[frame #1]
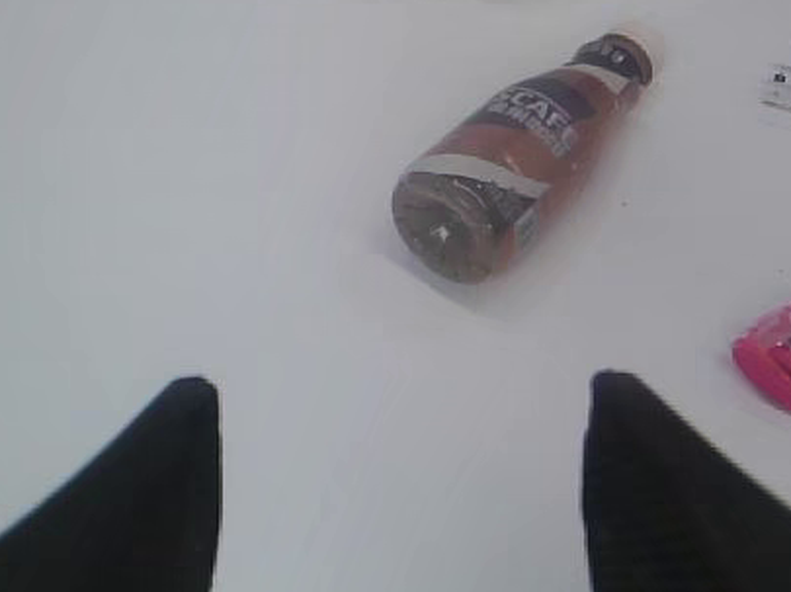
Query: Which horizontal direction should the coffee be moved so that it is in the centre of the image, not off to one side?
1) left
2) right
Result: 1
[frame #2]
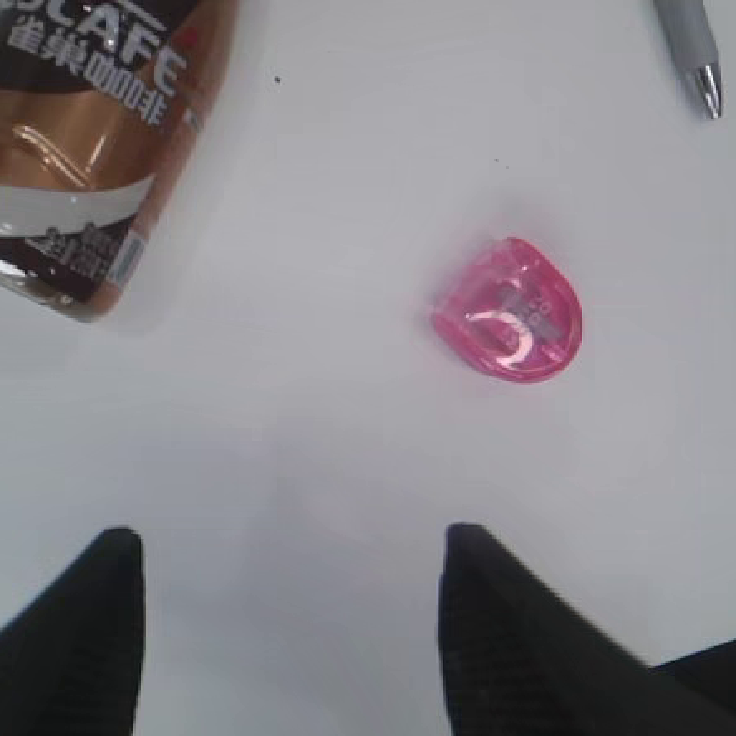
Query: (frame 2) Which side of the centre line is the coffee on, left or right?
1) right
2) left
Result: 2
